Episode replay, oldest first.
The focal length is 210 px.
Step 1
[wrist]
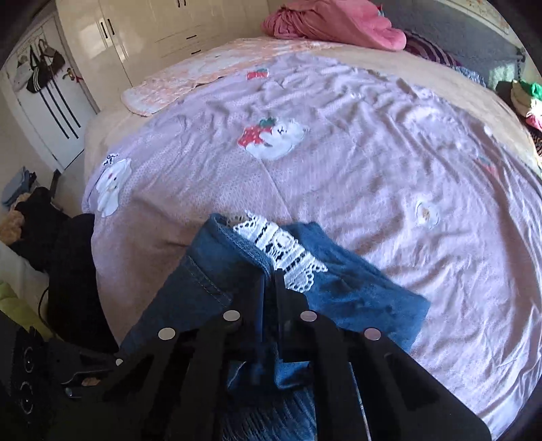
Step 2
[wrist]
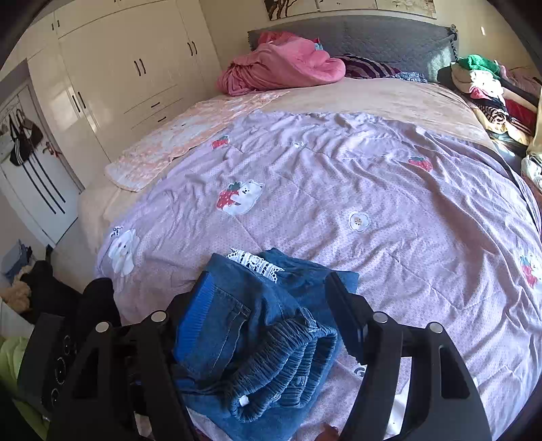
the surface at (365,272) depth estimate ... 22.9 cm
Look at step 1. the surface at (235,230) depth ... 13.5 cm
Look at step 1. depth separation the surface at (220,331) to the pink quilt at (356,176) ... 14.2 cm
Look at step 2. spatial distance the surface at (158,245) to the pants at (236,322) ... 24.6 cm
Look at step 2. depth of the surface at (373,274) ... 22.4 cm
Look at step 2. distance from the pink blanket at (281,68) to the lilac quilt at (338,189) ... 109.3 cm
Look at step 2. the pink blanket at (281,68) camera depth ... 99.3 cm
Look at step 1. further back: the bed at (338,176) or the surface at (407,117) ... the surface at (407,117)
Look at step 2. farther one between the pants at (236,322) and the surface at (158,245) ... the surface at (158,245)
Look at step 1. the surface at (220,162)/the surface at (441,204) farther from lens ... the surface at (220,162)
